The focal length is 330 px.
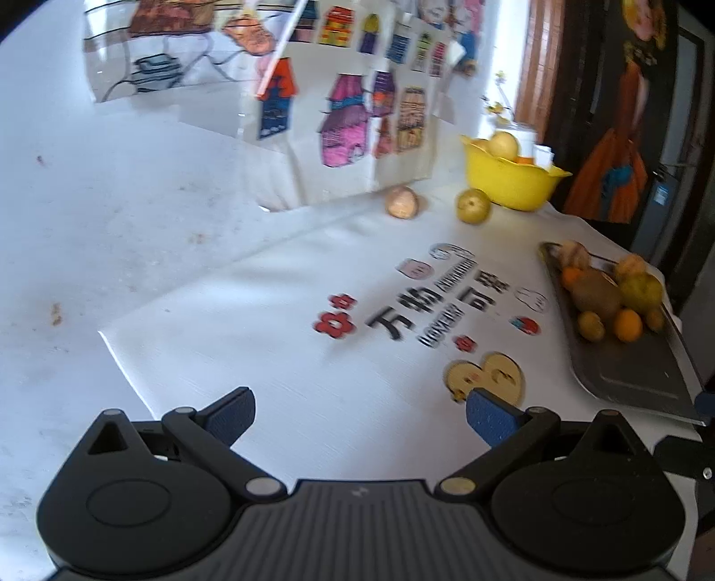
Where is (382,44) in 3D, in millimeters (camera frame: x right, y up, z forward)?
(26, 309, 293)

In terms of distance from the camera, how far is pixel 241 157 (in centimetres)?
26.3

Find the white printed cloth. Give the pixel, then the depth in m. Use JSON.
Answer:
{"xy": [277, 322], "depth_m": 0.252}

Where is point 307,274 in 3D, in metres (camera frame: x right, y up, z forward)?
(-0.050, 0.034, 0.309)

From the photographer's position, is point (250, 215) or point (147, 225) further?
point (250, 215)

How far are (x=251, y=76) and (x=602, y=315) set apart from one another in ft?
1.34

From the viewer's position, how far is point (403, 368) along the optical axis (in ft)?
0.76

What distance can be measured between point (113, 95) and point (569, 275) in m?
0.47

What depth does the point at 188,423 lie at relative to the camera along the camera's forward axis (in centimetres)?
8.2

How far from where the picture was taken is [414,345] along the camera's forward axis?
24.9 centimetres

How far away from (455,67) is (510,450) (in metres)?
0.59

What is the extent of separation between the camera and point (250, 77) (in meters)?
0.22

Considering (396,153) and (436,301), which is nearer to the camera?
(436,301)

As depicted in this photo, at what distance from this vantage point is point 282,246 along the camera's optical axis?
341mm

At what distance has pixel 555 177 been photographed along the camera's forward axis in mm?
471

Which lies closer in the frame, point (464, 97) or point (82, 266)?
point (82, 266)

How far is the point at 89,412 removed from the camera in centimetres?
16.3

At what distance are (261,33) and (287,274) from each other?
0.746ft
